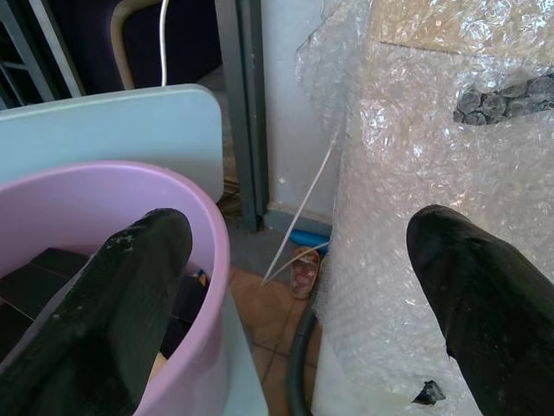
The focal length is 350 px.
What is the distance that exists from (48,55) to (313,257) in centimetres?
100.4

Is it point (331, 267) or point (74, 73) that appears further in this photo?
point (74, 73)

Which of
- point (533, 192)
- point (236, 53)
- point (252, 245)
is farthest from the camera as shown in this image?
point (252, 245)

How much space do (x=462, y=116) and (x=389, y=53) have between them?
51mm

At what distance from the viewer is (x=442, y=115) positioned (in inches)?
7.25

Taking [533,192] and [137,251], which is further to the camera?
[533,192]

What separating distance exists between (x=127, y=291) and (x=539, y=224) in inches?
8.21

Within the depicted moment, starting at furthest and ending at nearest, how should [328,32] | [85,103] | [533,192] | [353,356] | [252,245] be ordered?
[252,245], [85,103], [353,356], [328,32], [533,192]

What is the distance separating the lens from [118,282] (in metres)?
0.063

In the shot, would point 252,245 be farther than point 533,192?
Yes

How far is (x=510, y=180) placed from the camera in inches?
7.15

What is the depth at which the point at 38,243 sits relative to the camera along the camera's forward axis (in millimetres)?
437

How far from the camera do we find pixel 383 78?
19.7 cm

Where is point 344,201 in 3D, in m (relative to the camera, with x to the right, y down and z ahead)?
(0.050, -0.005, 0.271)

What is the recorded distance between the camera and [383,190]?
229 millimetres

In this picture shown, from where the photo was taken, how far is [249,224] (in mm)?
1059

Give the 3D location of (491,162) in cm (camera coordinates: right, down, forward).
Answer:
(11.0, -2.3, 18.1)

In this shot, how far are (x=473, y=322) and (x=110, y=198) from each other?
44.6 cm

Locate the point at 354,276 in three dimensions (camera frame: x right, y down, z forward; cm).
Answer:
(6.2, 5.6, 28.8)

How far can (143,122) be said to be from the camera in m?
0.445

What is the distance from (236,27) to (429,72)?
2.169 feet

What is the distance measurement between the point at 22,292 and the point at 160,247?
0.417 metres

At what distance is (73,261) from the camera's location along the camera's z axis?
433 millimetres
